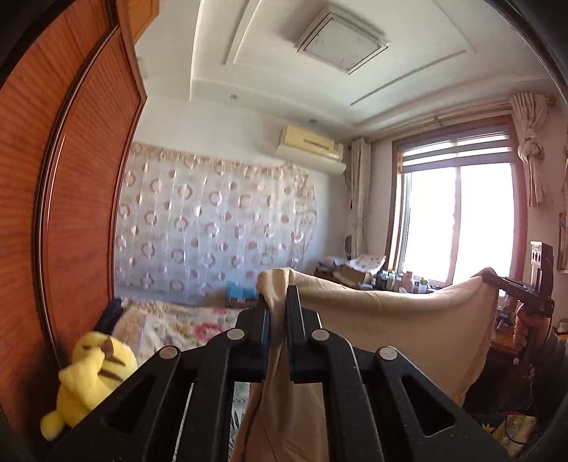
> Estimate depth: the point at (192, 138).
~196 cm
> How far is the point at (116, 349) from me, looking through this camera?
~46 cm
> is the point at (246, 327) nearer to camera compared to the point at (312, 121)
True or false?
true
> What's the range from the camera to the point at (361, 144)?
~238 cm
